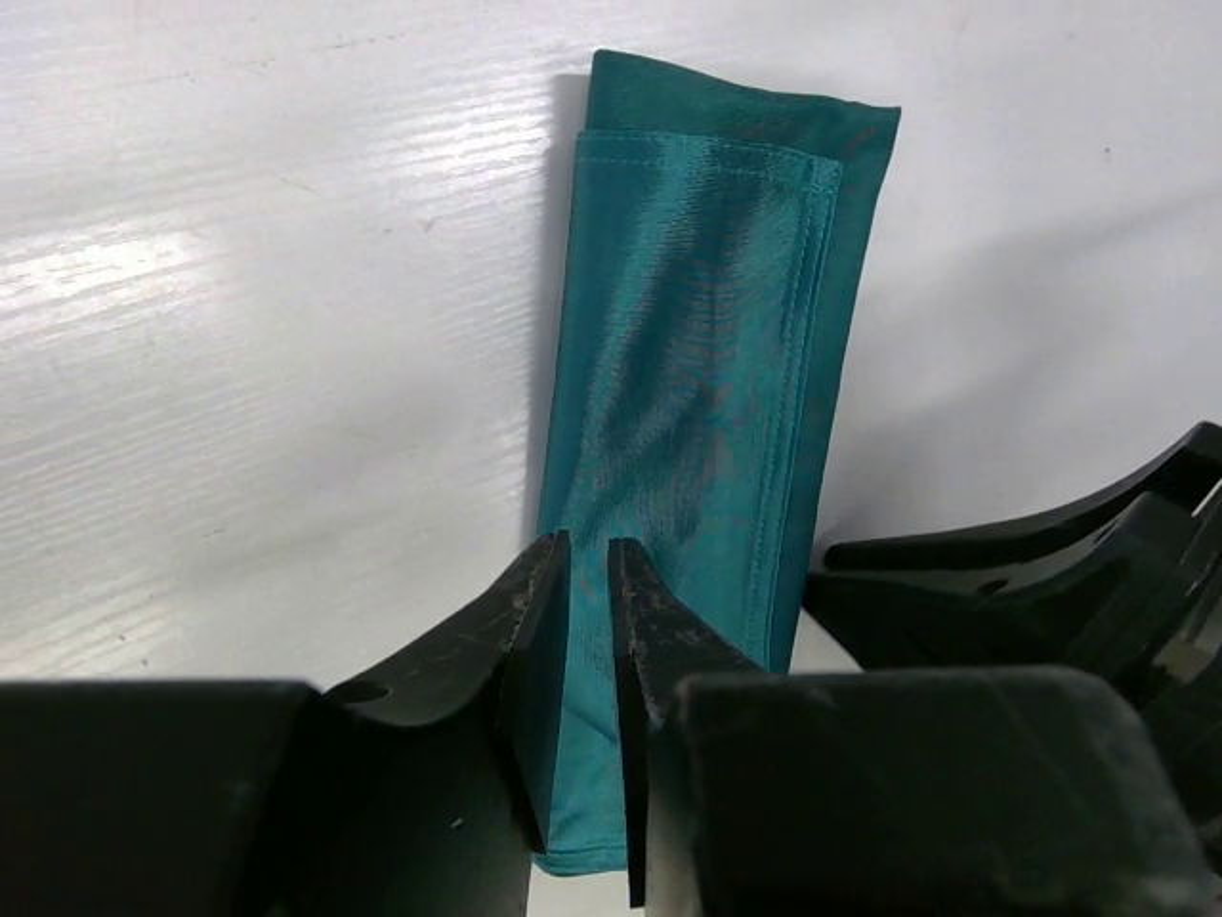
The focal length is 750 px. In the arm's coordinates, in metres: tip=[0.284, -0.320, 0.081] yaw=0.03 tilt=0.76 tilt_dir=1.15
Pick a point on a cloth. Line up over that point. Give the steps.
Cloth: pixel (722, 195)
Where the gripper would land: (500, 475)
Gap right in the image ~ 0.059 m
Gap up in the image ~ 0.076 m
Image right, in the arm's axes = (cos(yaw), sin(yaw)) = (cos(0.03), sin(0.03)) = (1.000, 0.030)
Image up, in the arm's axes = (-sin(yaw), cos(yaw)) = (-0.030, 1.000)
Move = gap right * image right + gap up * image up = 0.059 * (1.000, 0.030) + 0.076 * (-0.030, 1.000) = (0.057, 0.078) m
Target = tip + move = (0.284, -0.320) + (0.057, 0.078) = (0.341, -0.242) m
Length of the move = sqrt(0.057**2 + 0.078**2) = 0.097 m
Lined up to begin with (within 0.02 m)? 0.097 >= 0.02, so no
